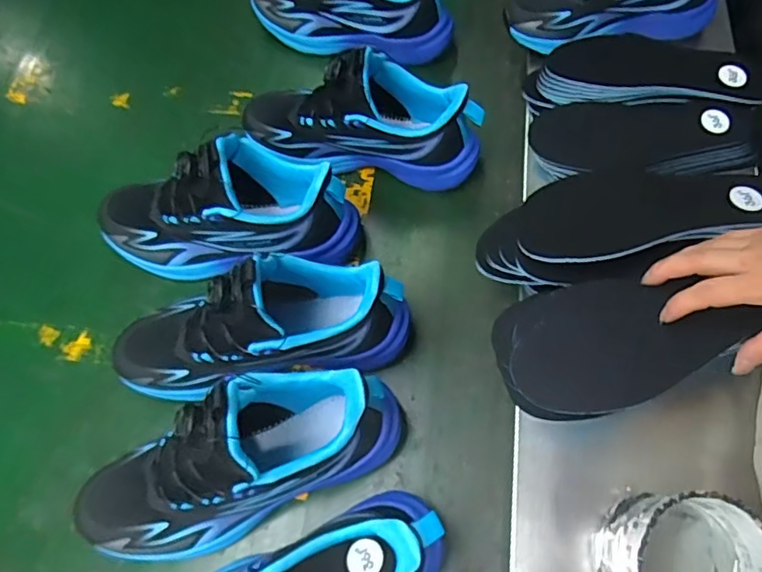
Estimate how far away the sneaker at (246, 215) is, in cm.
52.1
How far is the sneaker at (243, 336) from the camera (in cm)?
46.4
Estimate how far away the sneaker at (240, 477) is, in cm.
41.5
